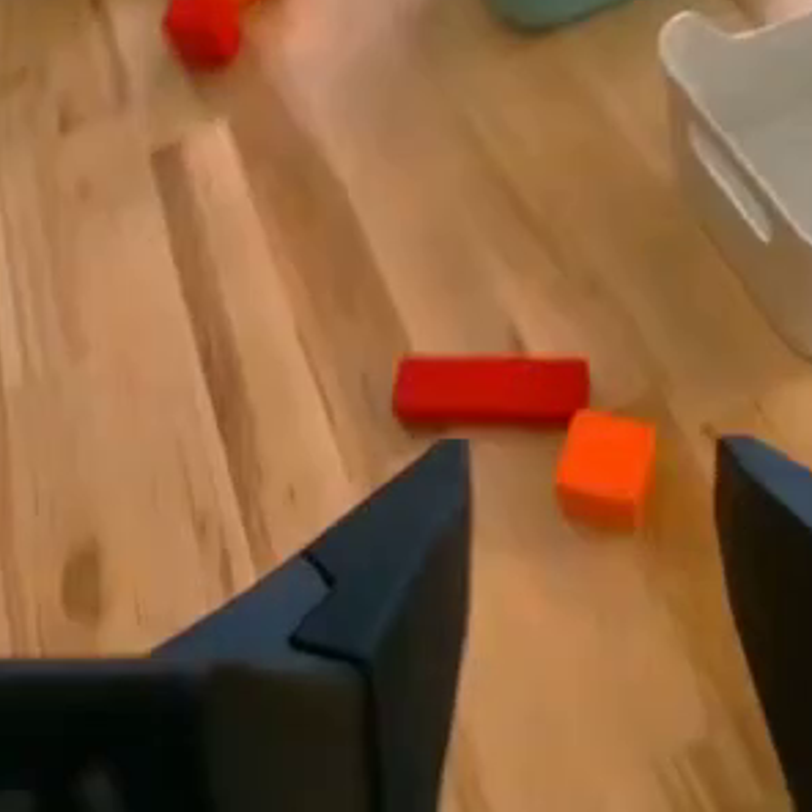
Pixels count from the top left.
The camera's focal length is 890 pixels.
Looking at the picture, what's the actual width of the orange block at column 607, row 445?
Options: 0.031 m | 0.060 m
0.031 m
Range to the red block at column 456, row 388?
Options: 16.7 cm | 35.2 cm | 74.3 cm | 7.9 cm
35.2 cm
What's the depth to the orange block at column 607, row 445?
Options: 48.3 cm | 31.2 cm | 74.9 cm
31.2 cm
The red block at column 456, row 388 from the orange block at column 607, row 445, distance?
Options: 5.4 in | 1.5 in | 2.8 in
2.8 in
